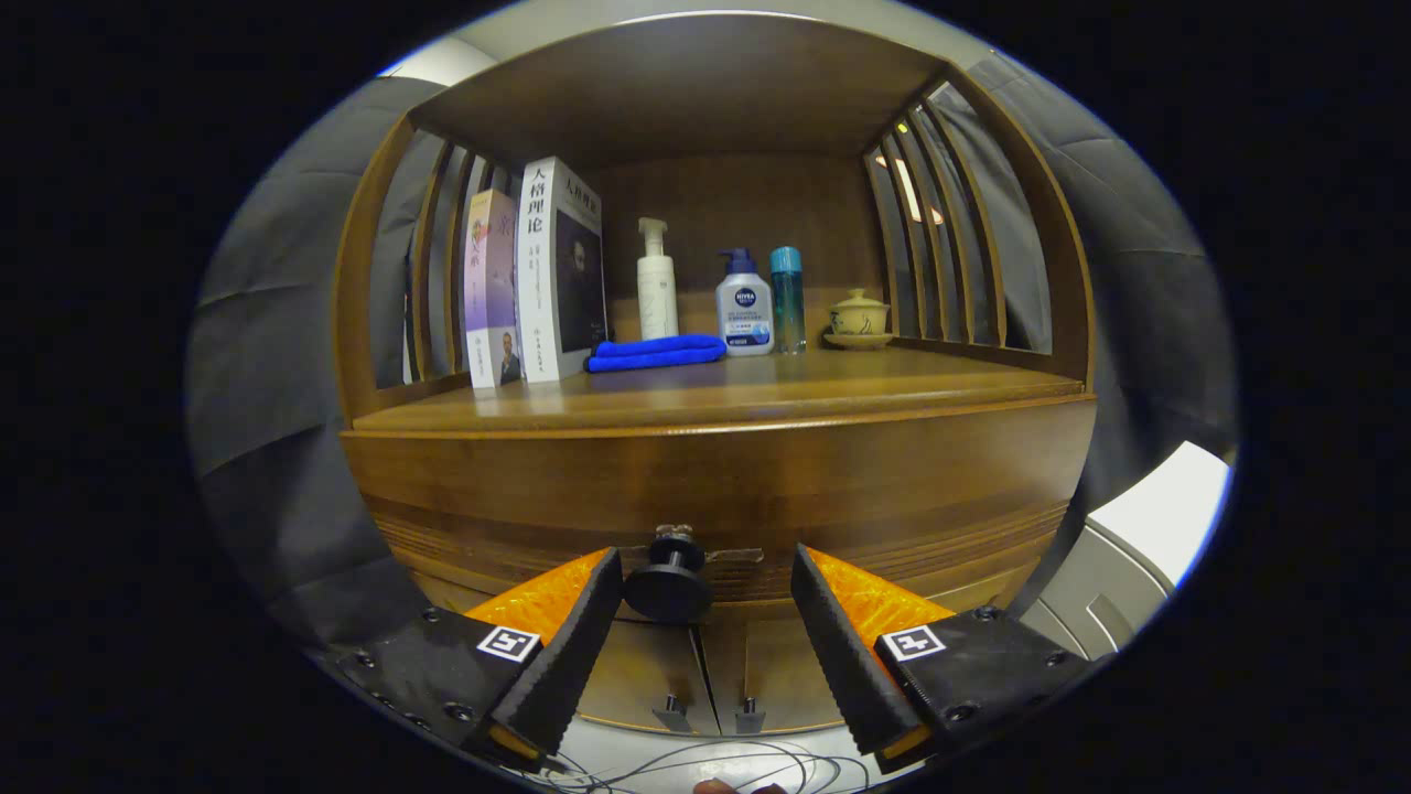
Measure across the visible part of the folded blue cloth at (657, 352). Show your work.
Real span ≈ 13.4 cm
Edges: (589, 359), (725, 346)
Apparent span = √((725 - 589)² + (359 - 346)²) = 137 px
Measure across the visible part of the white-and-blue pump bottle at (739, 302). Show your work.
Real span ≈ 5.9 cm
Edges: (717, 303), (771, 302)
Apparent span = √((771 - 717)² + (303 - 302)²) = 54 px
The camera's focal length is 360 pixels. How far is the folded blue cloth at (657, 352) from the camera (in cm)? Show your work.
Depth = focal length × real span / apparent span = 360 × 13.4 / 137 = 35.2 cm
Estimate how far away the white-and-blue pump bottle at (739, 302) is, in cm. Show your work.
Depth = focal length × real span / apparent span = 360 × 5.9 / 54 = 39.3 cm
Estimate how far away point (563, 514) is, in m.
0.16
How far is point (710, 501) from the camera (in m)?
0.16
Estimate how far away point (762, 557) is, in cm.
16.3
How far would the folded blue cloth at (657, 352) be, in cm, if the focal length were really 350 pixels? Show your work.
Depth = focal length × real span / apparent span = 350 × 13.4 / 137 = 34.2 cm
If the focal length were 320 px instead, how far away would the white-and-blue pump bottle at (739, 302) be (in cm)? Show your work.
Depth = focal length × real span / apparent span = 320 × 5.9 / 54 = 35.0 cm
